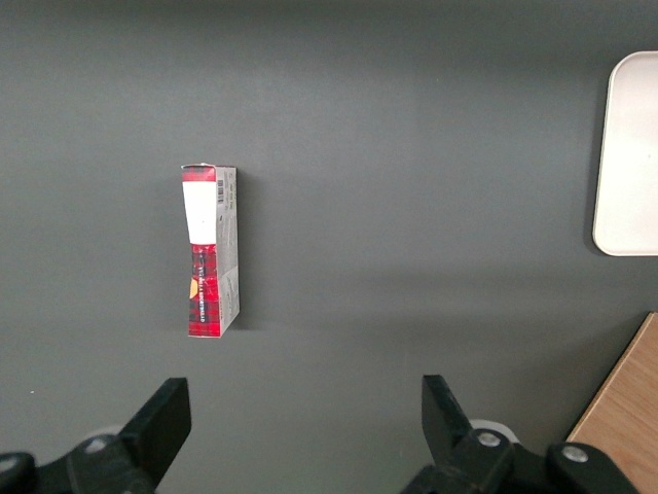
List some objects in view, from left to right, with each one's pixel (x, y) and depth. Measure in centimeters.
1. red and white box: [209, 190]; 43.5 cm
2. white tray: [626, 212]; 53.6 cm

